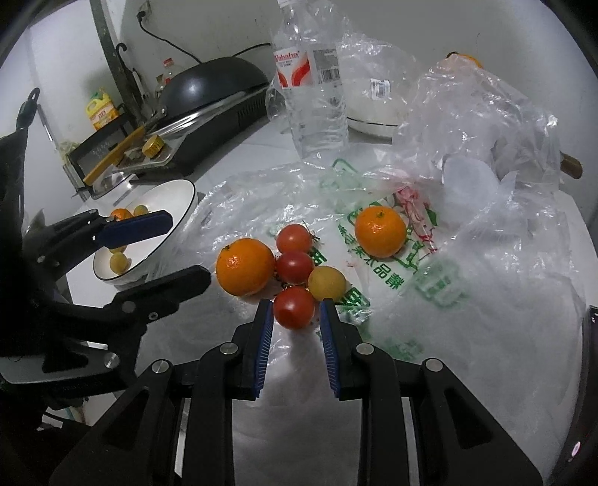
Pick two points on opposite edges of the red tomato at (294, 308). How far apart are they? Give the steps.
True size ≈ 2.7 cm
Edges: (294, 286), (294, 329)
Apparent size = 329 - 286 = 43 px
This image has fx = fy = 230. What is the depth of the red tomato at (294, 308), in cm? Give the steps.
Distance = focal length * true size / apparent size = 230 * 2.7 / 43 = 14.4 cm
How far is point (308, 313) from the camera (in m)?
0.14
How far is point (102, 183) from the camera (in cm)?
54.7
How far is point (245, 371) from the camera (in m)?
0.07
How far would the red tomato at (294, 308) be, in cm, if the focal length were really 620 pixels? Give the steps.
Distance = focal length * true size / apparent size = 620 * 2.7 / 43 = 38.9 cm
